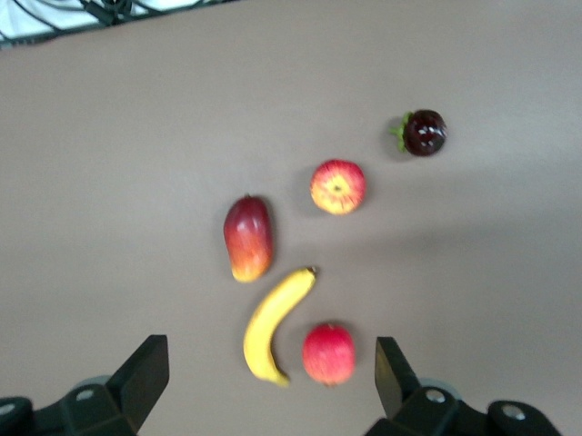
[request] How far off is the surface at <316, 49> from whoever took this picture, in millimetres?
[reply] 503 millimetres
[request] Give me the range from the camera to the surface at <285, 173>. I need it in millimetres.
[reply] 523 millimetres
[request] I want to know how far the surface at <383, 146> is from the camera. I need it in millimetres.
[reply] 507 millimetres
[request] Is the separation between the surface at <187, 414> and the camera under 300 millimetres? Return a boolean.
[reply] false
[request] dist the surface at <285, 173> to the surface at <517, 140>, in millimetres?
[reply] 331 millimetres
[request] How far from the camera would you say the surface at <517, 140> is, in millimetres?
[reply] 491 millimetres
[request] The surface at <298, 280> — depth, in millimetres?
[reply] 502 millimetres
